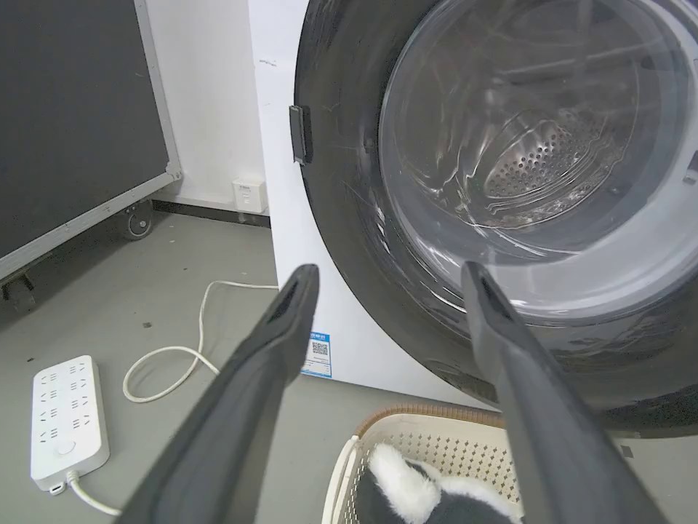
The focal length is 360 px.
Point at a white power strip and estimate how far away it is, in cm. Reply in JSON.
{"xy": [67, 415], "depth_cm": 54.7}
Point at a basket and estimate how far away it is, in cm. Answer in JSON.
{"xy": [451, 437], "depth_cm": 47.5}
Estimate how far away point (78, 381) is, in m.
0.604
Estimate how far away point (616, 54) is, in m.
0.340
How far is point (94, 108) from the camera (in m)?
0.812
